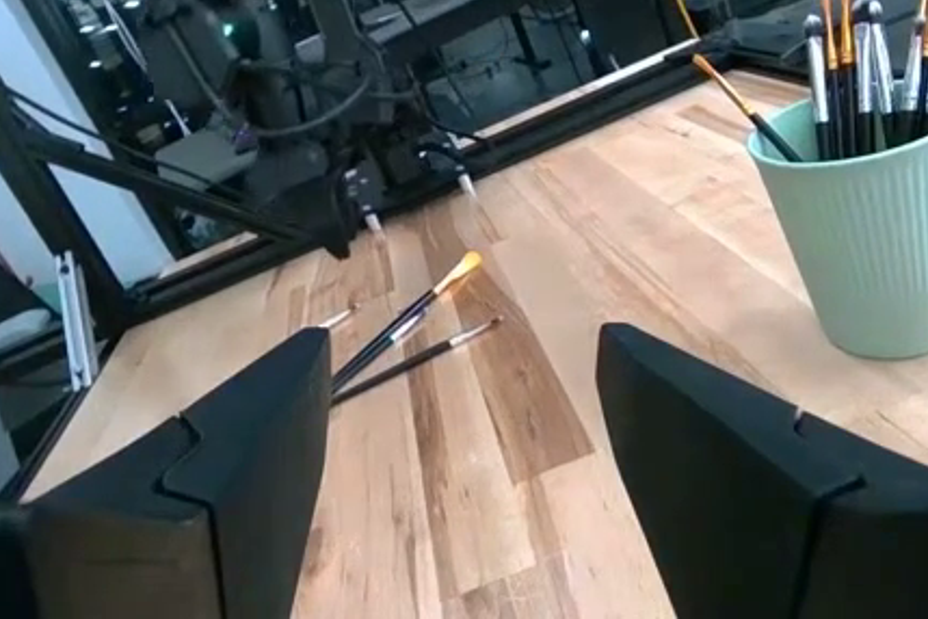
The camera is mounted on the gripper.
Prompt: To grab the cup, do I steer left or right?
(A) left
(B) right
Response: B

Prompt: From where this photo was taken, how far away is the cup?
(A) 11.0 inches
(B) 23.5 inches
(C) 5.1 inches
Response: A

